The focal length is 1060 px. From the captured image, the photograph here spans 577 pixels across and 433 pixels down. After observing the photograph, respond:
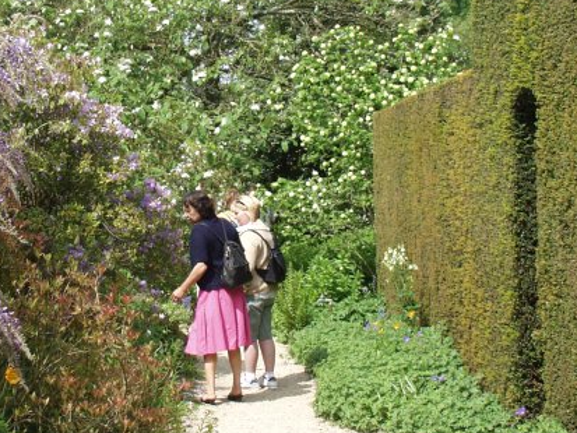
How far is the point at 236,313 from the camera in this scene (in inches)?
354

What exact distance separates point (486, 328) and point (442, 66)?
9.14 meters

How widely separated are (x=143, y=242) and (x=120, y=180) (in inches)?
32.6

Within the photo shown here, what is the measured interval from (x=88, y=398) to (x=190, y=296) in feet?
22.6

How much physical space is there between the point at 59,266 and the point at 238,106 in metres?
10.8

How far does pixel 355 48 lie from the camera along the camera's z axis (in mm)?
16483

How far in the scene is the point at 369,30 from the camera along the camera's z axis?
18409 millimetres

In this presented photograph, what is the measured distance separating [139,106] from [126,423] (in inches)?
362

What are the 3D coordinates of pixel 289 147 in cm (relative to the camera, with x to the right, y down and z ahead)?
(2, -112, 1732)

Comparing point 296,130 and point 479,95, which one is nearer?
point 479,95

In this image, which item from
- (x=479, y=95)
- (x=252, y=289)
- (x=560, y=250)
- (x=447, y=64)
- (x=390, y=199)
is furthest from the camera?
(x=447, y=64)

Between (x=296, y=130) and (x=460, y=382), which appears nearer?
(x=460, y=382)

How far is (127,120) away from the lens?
13.1m

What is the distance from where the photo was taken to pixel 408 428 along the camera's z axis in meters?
7.41

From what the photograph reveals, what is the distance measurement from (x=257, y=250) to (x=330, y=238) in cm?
647

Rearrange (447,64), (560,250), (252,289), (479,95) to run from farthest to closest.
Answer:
(447,64) > (252,289) > (479,95) > (560,250)

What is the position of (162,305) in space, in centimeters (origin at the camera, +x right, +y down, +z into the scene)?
(-123, 87, 1031)

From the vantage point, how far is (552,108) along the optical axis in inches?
251

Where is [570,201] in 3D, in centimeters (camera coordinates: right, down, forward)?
(157, -8, 610)

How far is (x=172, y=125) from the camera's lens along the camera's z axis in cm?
1313

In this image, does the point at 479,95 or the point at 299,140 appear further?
the point at 299,140

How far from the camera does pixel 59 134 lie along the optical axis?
7700 millimetres

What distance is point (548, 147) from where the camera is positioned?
6.45 meters
